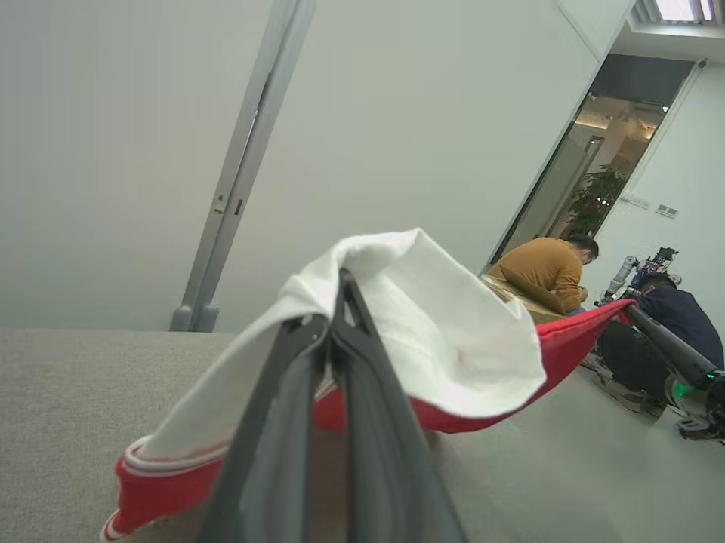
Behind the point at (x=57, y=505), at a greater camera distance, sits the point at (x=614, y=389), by 62.1 inches.
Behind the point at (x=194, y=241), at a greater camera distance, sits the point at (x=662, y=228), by 74.4 inches.
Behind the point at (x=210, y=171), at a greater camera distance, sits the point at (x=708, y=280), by 67.9 inches.
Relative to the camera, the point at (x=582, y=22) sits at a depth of 34.6 inches.
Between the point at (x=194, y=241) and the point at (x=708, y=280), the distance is 112.4 inches.
